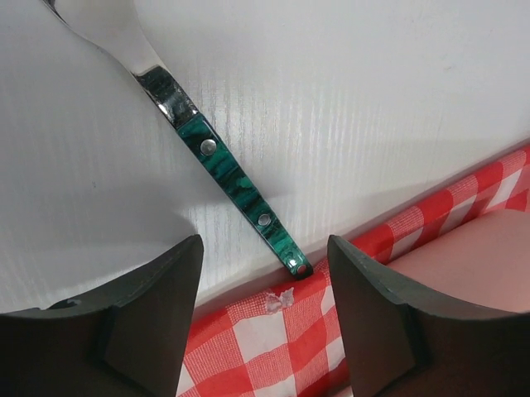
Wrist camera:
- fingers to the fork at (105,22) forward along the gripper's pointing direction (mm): 27
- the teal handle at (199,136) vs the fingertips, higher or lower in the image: higher
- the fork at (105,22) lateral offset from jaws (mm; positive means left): +45
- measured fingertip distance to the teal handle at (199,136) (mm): 56
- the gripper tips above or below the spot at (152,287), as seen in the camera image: above
